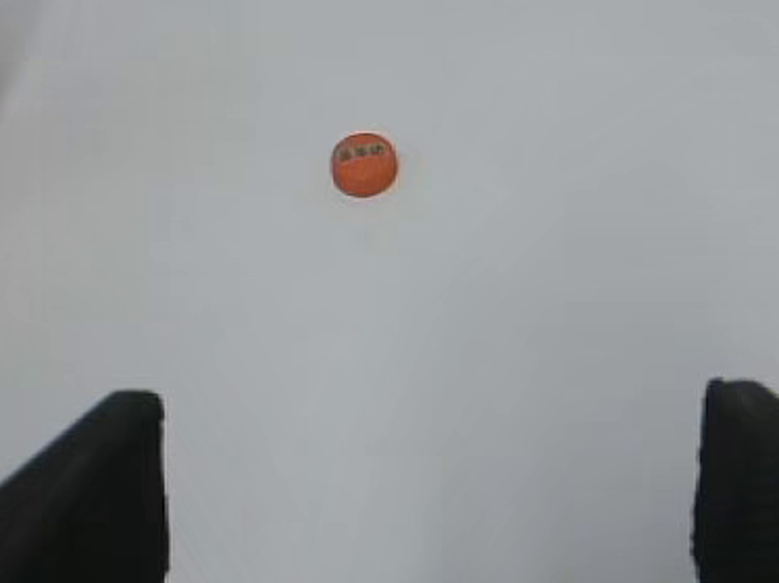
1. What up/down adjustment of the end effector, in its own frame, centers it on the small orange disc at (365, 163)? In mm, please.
Down: 78 millimetres.
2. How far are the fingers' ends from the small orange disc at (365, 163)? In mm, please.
~338 millimetres.
